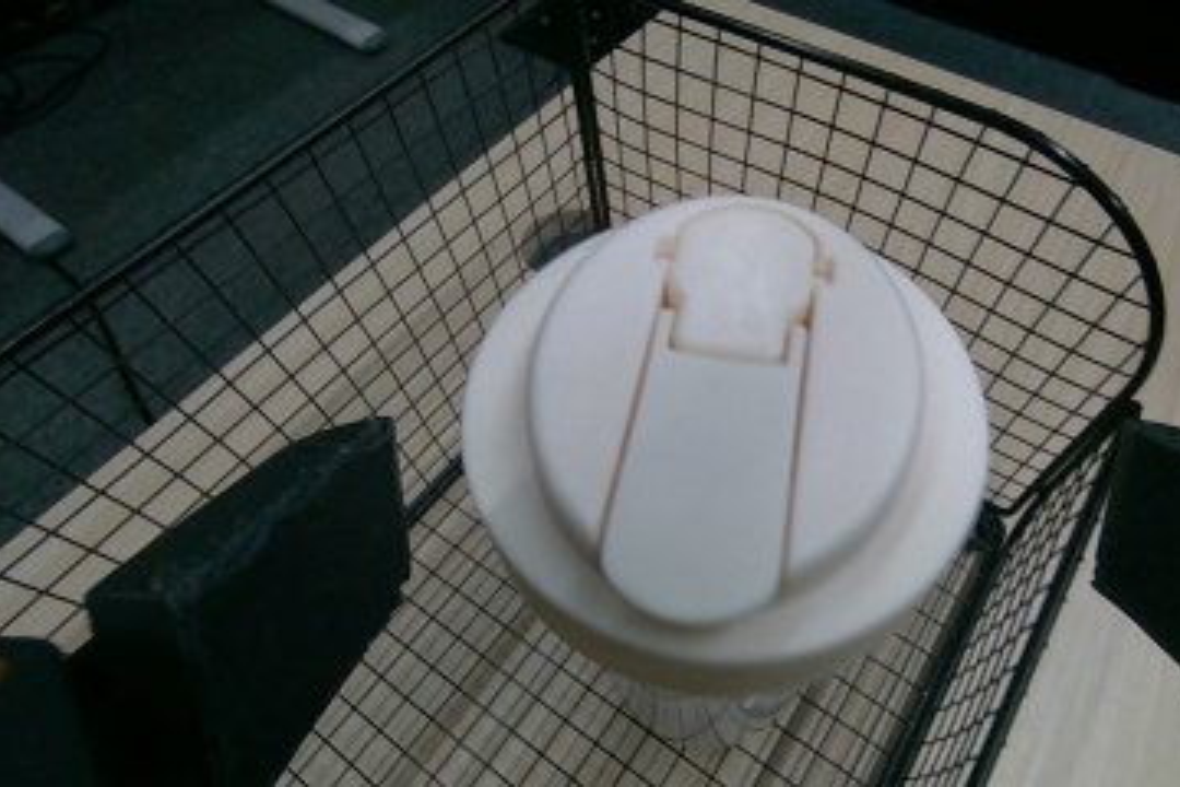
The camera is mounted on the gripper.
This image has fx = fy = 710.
<question>the lid at pixel (726, 418) how wide
Measure in m. Roughly is fine. Use a full sentence.</question>
<answer>Side to side, the width of the lid at pixel (726, 418) is about 0.07 metres.</answer>
<question>What's the camera's distance to the lid at pixel (726, 418)? Measure in m. Roughly is fine. Use a full sentence.</question>
<answer>The camera sees the lid at pixel (726, 418) at a depth of 0.10 metres.</answer>
